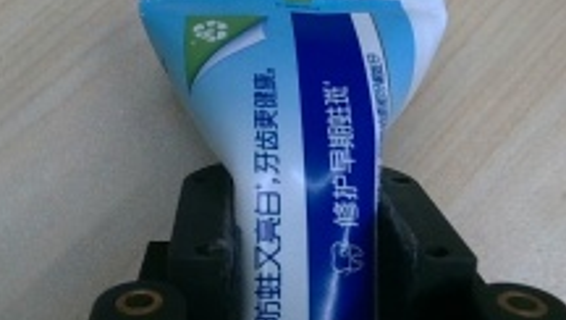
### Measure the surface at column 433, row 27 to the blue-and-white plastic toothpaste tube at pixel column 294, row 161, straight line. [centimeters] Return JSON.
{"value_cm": 3.5}

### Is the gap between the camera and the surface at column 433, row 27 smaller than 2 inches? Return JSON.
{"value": false}

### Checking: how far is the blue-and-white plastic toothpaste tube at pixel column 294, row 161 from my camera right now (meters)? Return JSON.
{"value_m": 0.083}

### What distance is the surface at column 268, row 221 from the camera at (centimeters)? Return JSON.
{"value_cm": 8.2}

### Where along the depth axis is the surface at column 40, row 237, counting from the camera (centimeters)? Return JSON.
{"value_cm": 11.6}

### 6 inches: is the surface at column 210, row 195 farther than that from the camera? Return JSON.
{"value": false}

